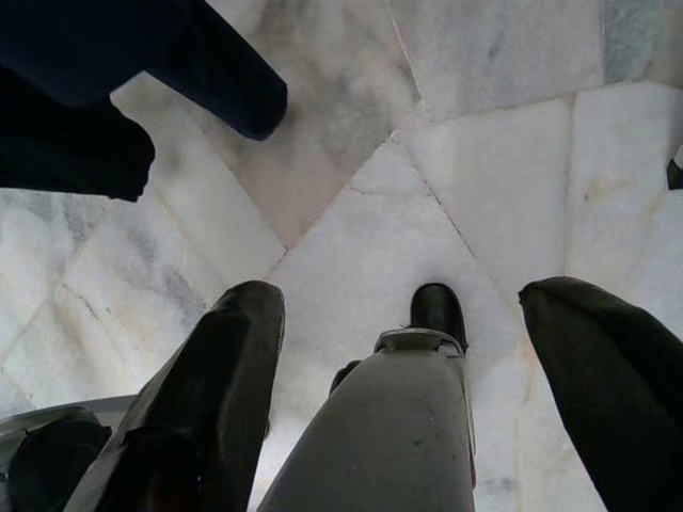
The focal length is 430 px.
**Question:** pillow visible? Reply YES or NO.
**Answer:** NO

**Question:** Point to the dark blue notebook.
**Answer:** There isn't a dark blue notebook in this view.

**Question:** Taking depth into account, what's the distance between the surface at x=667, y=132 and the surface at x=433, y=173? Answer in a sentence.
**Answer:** The Euclidean distance from the surface at x=667, y=132 to the surface at x=433, y=173 measures 29.8cm.

